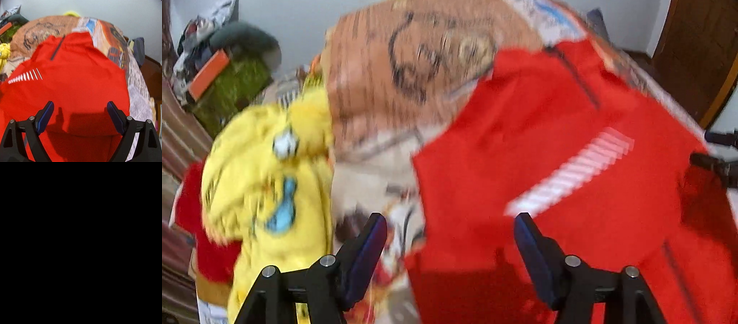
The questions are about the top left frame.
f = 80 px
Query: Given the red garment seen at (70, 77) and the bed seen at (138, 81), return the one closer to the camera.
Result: the red garment
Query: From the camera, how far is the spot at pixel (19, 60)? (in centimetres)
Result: 33.4 cm
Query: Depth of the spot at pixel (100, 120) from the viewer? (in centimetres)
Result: 13.8 cm
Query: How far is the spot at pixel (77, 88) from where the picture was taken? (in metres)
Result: 0.174 m
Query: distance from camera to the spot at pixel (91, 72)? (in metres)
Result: 0.207 m
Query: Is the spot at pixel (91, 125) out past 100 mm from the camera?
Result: yes
